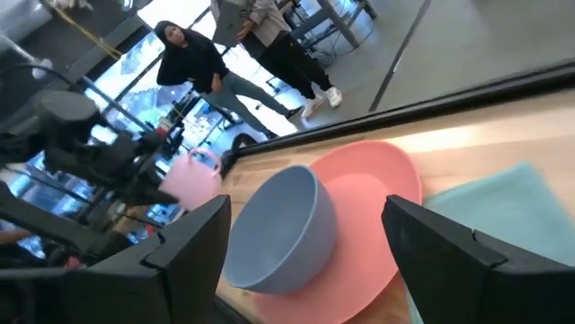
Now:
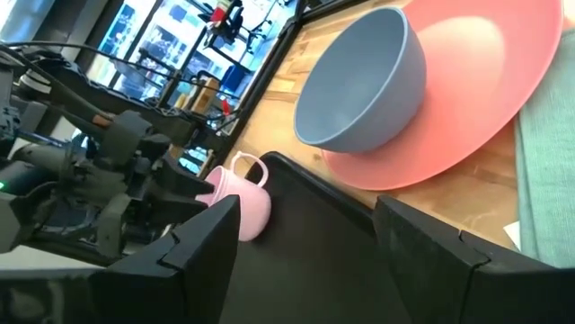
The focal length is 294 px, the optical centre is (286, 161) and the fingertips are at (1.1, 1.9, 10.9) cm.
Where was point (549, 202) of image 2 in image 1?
out of view
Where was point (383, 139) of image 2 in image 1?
[307, 278]
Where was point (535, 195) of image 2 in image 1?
out of view
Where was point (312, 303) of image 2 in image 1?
out of view
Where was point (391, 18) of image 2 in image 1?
[305, 174]
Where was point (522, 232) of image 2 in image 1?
out of view
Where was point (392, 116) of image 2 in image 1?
[313, 255]
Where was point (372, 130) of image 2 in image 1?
[297, 269]
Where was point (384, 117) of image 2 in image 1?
[307, 256]
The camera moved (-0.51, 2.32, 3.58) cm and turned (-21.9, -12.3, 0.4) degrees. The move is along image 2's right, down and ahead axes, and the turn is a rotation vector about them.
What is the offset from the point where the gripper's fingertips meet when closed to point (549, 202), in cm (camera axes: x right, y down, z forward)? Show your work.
Same point in image 1: out of view, so can't triangulate
Depth by eye: about 16.5 cm
Right of the camera: about 15.0 cm
Down from the camera: about 2.3 cm
Offset = (right, down, depth) - fingertips = (15.0, 2.3, 16.5) - (1.1, 1.9, 10.9) = (13.9, 0.4, 5.6) cm
Between the fingers? no
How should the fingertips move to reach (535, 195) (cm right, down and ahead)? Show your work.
Same point in image 1: out of view, so can't triangulate
Depth by eye: about 17.3 cm
Right of the camera: about 14.9 cm
Down from the camera: about 2.0 cm
Offset = (right, down, depth) - fingertips = (14.9, 2.0, 17.3) - (1.1, 1.9, 10.9) = (13.8, 0.1, 6.4) cm
Between the fingers? no
